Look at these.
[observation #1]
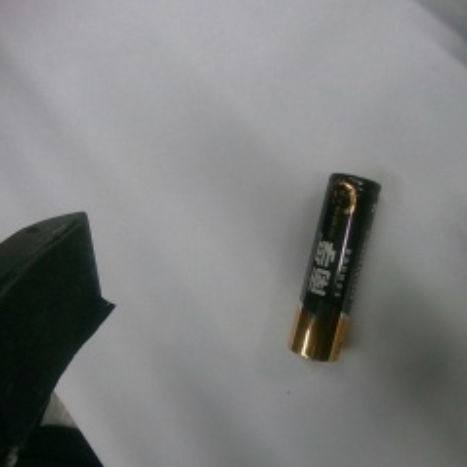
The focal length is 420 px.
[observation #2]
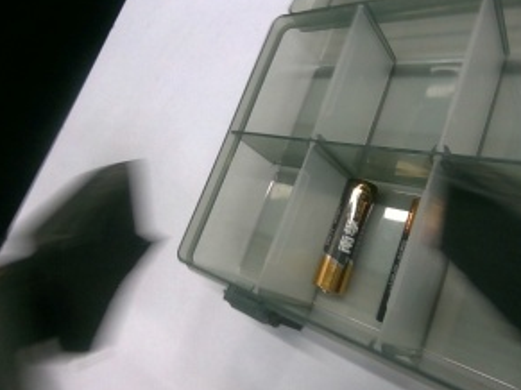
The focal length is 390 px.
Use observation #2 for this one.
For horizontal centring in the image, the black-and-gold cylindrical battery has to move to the left.
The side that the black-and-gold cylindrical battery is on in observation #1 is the right.
